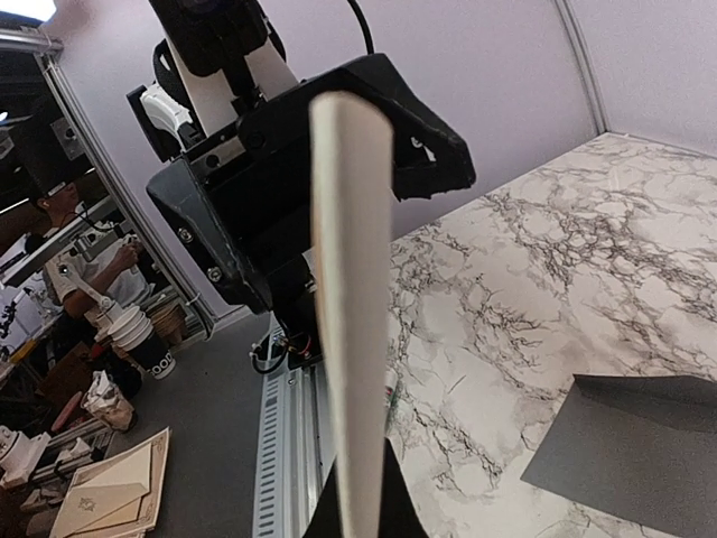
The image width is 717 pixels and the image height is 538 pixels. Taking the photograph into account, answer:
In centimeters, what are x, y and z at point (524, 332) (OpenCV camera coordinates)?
(19.3, 7.2, 39.1)

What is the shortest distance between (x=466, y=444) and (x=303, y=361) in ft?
0.93

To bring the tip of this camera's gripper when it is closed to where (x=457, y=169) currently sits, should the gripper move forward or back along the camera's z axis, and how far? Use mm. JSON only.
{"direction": "forward", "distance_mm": 23}

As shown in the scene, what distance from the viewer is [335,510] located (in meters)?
0.06

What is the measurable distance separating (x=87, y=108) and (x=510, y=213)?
848mm

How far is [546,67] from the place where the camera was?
0.70 metres

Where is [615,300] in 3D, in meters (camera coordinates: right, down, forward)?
(0.291, 0.038, 0.352)

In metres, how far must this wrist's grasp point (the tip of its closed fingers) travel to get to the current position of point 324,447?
0.33

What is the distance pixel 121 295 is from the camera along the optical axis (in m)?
1.41

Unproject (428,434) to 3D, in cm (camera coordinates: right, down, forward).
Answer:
(7.7, 16.2, 34.3)

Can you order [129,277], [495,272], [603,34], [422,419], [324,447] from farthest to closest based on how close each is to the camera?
[129,277] → [603,34] → [495,272] → [324,447] → [422,419]

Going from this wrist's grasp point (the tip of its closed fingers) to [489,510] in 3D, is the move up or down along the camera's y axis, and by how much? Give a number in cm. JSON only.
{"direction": "down", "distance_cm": 13.9}

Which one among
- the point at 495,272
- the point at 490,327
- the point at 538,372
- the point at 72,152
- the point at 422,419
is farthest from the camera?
the point at 72,152

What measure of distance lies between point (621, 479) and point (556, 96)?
80.0 centimetres

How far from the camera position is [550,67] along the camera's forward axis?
0.70 meters

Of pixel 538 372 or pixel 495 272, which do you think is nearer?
pixel 538 372

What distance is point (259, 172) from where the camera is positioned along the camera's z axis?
16.6 centimetres

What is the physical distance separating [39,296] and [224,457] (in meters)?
3.42

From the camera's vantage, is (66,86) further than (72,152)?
No

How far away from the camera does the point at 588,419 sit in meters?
0.27

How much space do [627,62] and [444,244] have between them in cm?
55.7

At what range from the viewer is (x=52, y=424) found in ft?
7.06

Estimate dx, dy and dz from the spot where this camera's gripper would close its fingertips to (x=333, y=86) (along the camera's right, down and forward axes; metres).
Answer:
(-0.008, -0.128, 0.058)

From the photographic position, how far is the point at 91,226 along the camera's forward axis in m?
0.82

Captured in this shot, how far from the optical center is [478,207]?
0.70 metres

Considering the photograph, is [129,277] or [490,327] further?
[129,277]

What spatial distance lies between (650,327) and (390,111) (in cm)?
35.0
